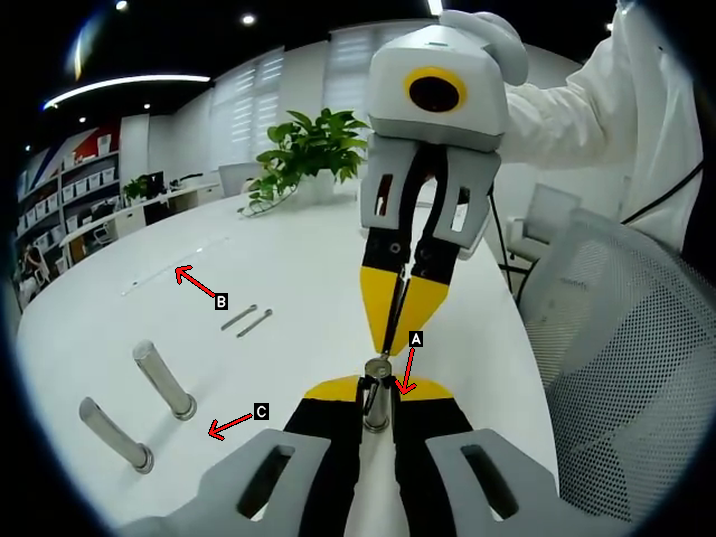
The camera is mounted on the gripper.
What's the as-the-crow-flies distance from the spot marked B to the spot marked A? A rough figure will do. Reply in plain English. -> The spot marked B and the spot marked A are 43 cm apart.
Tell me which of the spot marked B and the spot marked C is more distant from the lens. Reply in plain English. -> Of the two, the spot marked B and the spot marked C, the farther is the spot marked B.
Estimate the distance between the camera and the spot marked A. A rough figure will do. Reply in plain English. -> In camera coordinates, the spot marked A has a depth of 9 cm.
